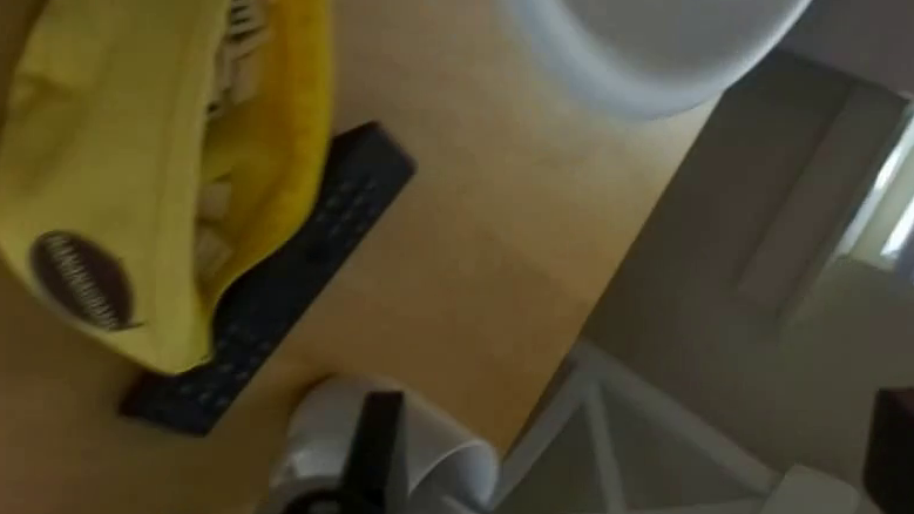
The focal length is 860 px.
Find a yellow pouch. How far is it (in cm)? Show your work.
Position in the image: (110, 154)
Edge pixels: (23, 49), (321, 172)
Apparent span = sqrt((321 - 23)^2 + (172 - 49)^2) = 322 px
True span ≈ 11.6 cm
Distance from the camera = focal length * true span / apparent span = 860 * 11.6 / 322 = 31.0 cm
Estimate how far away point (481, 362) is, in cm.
59.5
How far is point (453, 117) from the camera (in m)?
0.462
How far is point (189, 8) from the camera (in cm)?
28.5
